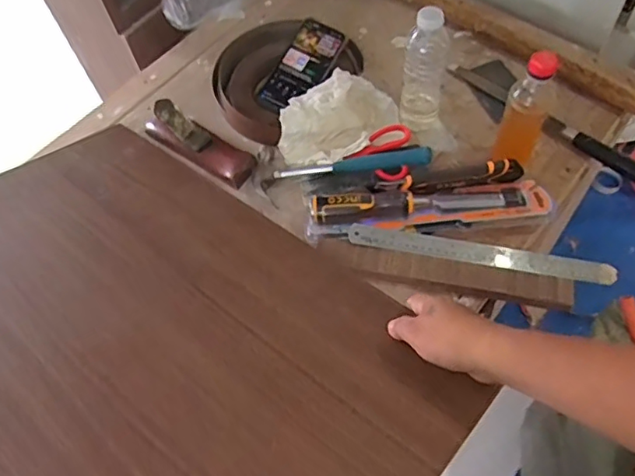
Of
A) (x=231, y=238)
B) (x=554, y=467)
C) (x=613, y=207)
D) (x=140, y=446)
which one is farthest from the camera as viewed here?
(x=613, y=207)

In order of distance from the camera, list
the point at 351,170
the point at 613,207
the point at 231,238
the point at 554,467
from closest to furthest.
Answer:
the point at 231,238
the point at 351,170
the point at 554,467
the point at 613,207

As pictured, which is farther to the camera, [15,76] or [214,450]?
[15,76]

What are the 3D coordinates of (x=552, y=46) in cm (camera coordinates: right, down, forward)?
(37.4, -30.5, 87.5)

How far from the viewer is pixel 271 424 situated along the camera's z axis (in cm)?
49.2

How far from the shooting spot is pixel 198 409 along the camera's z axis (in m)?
0.498

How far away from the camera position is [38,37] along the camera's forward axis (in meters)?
2.055

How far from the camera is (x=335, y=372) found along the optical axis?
54.0 centimetres

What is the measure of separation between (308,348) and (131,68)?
0.706 m

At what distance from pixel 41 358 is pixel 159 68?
575 millimetres

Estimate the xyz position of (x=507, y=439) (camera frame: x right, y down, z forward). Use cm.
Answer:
(37.2, 39.5, 107.7)

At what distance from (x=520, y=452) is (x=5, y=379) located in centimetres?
90.6

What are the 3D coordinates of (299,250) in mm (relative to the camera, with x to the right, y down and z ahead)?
(-21, 14, 661)

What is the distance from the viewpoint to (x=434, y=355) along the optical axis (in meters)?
0.511

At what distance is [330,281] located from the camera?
24.77 inches

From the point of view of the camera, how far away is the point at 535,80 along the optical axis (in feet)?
2.056

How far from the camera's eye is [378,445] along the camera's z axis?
1.600 ft

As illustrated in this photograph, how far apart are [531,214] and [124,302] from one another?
0.490 meters

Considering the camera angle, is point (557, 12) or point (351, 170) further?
point (557, 12)

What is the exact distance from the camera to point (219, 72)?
2.705 ft

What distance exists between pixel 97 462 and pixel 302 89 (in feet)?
1.896

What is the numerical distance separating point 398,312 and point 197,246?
246 mm

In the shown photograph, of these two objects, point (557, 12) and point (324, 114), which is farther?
point (557, 12)
